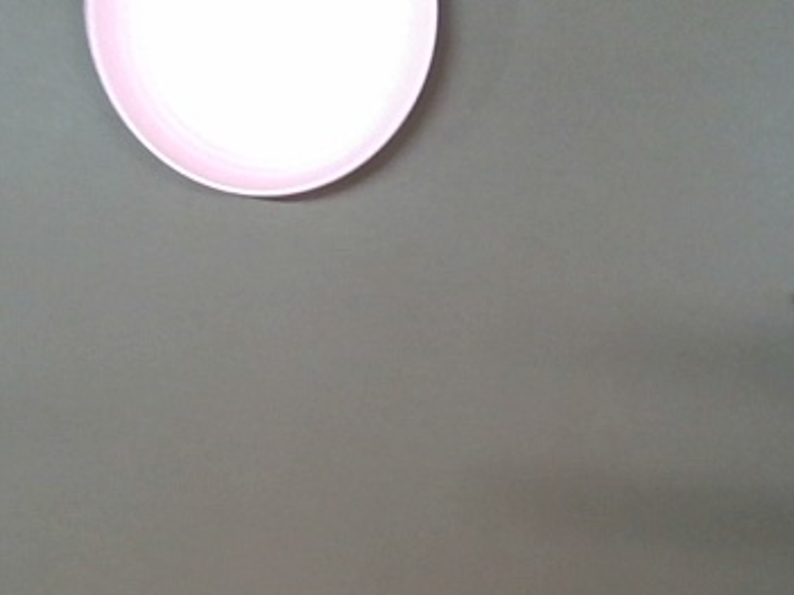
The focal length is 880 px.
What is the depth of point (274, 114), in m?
0.514
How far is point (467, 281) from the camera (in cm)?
53.8
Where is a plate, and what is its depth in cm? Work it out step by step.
Pixel: (261, 10)
Edge pixels: (89, 36), (435, 36)
Size in the image = 435 - 89 = 346 px
Physical size: about 19.7 cm
Distance = focal length * physical size / size in the image = 880 * 19.7 / 346 = 50.1 cm
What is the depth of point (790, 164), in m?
0.507
